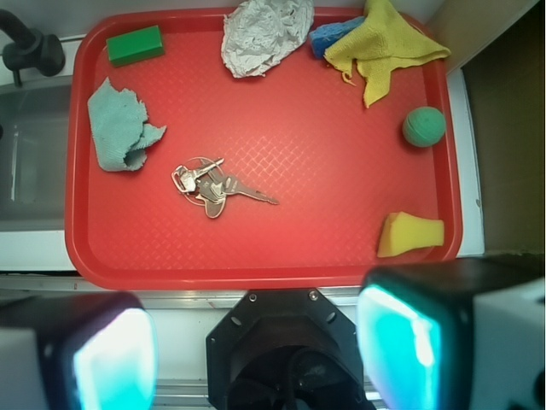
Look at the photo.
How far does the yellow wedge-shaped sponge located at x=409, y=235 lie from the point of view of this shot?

28.3 centimeters.

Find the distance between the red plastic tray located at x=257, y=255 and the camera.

29.8 centimeters.

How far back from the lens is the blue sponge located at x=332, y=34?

28.4 centimeters.

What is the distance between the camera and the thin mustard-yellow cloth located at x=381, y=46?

27.4 centimeters.

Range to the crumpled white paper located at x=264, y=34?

27.9 centimeters.

